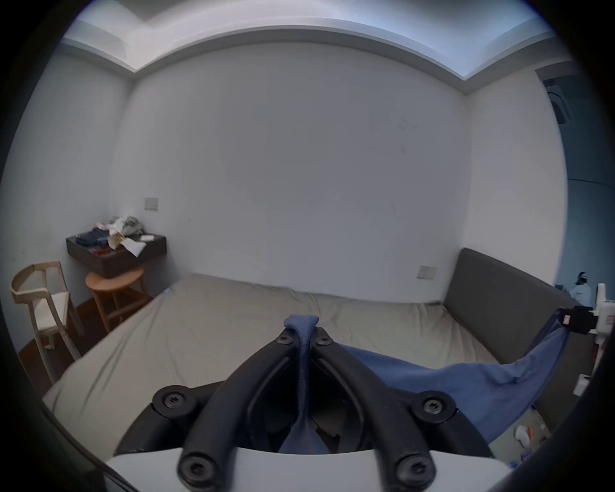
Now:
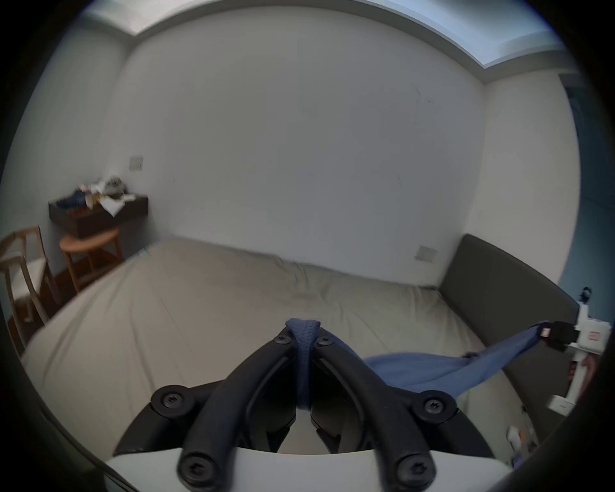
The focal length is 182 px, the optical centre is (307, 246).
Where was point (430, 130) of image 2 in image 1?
[420, 157]
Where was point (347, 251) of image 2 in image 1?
[354, 279]
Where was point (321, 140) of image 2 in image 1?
[322, 181]
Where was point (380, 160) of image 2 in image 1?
[377, 194]
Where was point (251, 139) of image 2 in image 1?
[259, 184]
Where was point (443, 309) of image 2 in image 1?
[447, 323]
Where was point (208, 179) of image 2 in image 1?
[222, 221]
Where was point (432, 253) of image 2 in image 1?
[433, 271]
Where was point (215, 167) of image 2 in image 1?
[228, 210]
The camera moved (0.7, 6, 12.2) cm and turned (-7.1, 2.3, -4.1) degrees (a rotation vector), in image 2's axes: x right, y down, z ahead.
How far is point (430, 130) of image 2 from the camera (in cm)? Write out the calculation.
Match in image 1: (420, 157)
Lens distortion: too large to triangulate
Depth ≈ 82.0 cm
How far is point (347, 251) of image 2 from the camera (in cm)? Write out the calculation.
Match in image 1: (354, 279)
Lens distortion: small
With the camera's turn undone = (354, 279) rotated by (7.1, -2.3, 4.1) degrees = (344, 259)
Parallax in y = 259 - 251 = 8 px, too small to triangulate
Depth ≈ 111.6 cm
